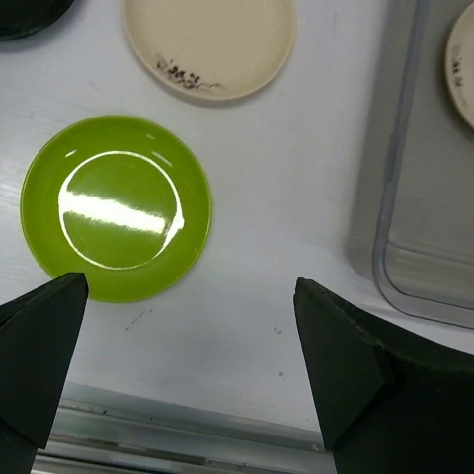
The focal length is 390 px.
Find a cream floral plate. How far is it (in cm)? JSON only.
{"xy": [215, 49], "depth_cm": 34.1}
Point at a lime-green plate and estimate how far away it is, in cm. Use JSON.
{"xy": [117, 204], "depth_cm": 32.5}
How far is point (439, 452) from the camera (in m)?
0.06
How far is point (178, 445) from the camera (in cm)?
33.9
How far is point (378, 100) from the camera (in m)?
0.37
